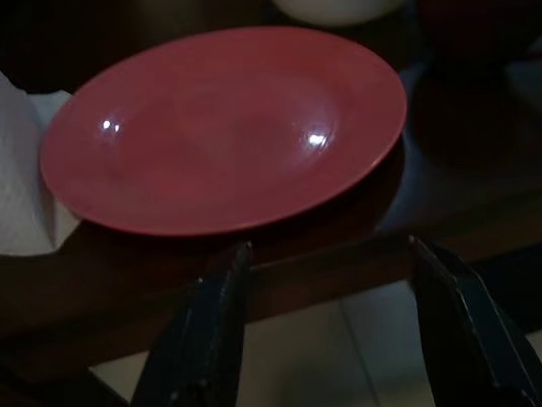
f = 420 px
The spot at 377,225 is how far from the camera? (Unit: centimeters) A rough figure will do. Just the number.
19
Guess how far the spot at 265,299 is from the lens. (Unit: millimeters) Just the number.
200
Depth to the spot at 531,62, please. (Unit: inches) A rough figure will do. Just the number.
11
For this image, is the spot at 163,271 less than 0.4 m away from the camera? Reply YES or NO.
YES
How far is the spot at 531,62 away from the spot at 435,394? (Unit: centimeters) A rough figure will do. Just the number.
27
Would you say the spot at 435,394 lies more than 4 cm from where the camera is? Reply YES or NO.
YES
